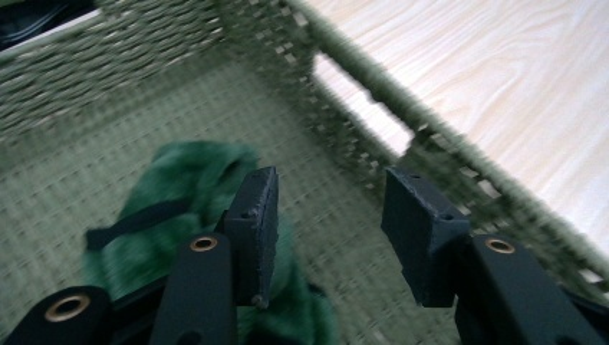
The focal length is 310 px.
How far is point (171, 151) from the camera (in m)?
0.216
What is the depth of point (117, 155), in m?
0.262
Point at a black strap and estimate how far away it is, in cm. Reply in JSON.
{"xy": [134, 219], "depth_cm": 14.8}
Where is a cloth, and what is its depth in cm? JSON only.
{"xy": [187, 168], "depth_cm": 21.3}
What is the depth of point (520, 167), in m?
0.260
